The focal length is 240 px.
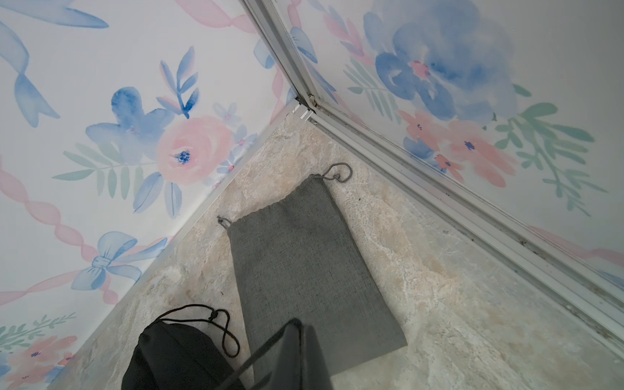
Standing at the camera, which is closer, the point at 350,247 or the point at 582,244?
the point at 582,244

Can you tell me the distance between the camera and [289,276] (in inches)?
14.33

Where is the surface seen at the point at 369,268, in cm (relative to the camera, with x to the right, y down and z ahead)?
(8.1, 9.9, 35.2)

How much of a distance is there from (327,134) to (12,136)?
1.436ft

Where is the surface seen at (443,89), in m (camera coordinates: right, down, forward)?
(0.108, -0.081, 0.207)

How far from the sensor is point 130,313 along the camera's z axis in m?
0.507

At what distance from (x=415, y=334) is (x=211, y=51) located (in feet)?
1.485

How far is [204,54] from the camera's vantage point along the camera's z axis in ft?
1.163

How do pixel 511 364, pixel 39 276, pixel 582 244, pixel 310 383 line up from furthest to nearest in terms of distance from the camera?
pixel 39 276, pixel 511 364, pixel 582 244, pixel 310 383

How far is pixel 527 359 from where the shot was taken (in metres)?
0.258

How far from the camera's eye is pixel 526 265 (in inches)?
11.41

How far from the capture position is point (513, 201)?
250 millimetres

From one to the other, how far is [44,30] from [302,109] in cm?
36.0

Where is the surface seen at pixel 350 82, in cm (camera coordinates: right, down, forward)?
(4.9, -13.6, 32.3)

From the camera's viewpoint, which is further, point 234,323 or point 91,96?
point 234,323

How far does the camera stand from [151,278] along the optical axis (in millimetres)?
497

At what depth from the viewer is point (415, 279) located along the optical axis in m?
0.324

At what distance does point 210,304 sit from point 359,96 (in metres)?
0.410

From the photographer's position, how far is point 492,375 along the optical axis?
263 millimetres

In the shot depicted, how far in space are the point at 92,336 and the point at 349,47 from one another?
0.680 meters

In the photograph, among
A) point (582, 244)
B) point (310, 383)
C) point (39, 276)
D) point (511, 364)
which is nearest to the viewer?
point (310, 383)

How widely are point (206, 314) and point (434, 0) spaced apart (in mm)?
492
